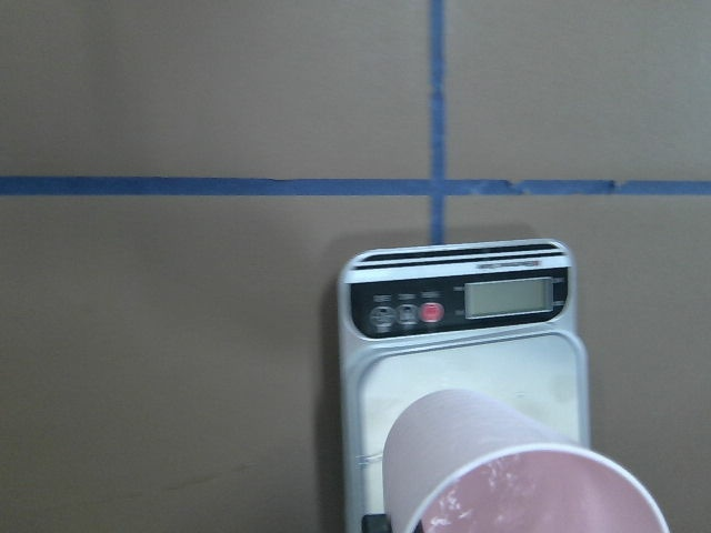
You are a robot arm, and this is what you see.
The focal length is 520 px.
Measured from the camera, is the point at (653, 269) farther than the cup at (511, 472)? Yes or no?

Yes

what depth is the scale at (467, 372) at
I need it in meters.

Around 0.30 m.

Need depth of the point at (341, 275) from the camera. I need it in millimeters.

Estimated at 294 mm.

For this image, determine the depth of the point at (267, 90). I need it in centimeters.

Its depth is about 29 cm.

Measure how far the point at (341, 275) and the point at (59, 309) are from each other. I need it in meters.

Roughly 0.15 m.

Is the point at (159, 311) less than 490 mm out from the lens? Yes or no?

Yes

